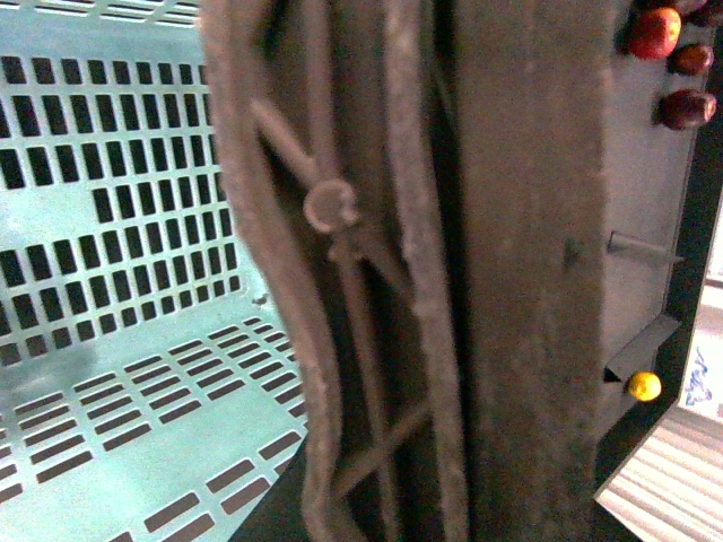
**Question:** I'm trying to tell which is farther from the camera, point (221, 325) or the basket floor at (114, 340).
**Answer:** point (221, 325)

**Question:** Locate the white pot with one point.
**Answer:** Can't see any white pot

